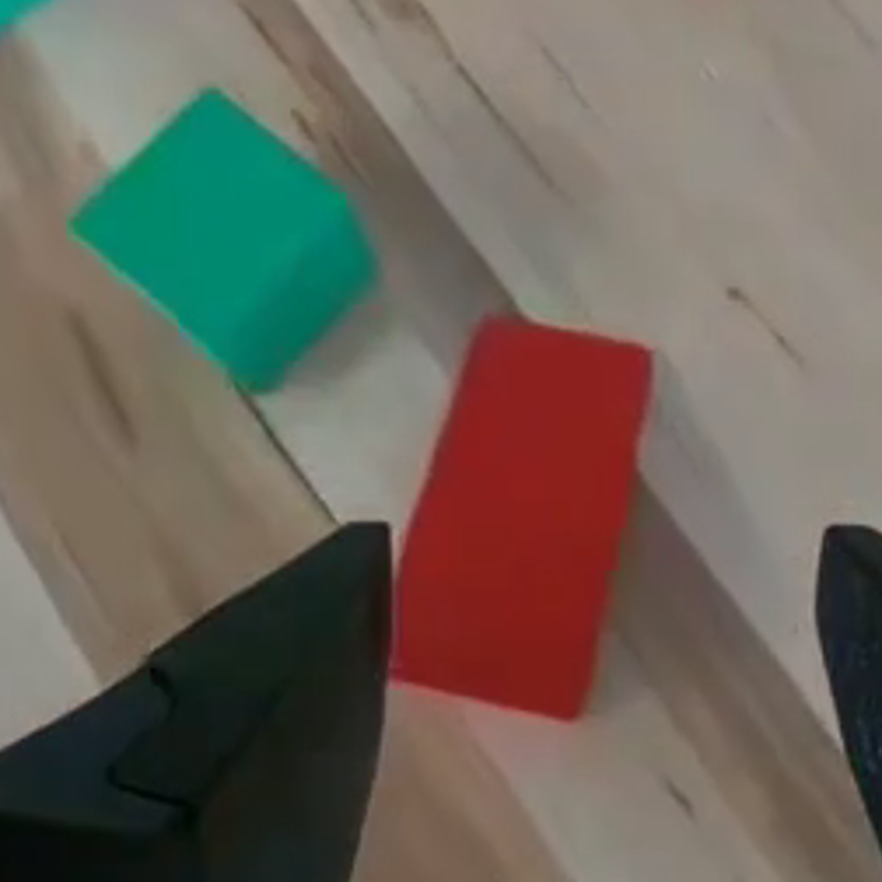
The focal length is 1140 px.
1. Scanning sideways across the image, starting from which edge, left or right, would the green cube at x=225, y=236 turn up sooner?
left
2. In a copy of this image mirrored top-to-bottom, is the green cube at x=225, y=236 to the left or right of the red block at x=523, y=516?
left
3. If the photo were a map with north at the top, would the red block at x=523, y=516 be south of the green cube at x=225, y=236?
yes
